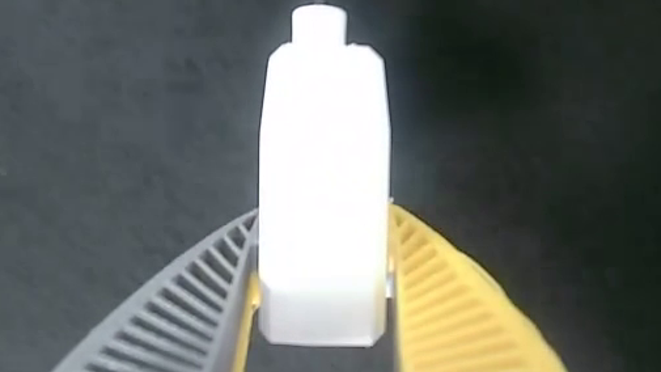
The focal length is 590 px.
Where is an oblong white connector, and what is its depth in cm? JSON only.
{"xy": [323, 140], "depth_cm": 10.6}
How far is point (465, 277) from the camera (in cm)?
10.3
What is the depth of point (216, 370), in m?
0.09
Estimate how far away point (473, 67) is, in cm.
14.2
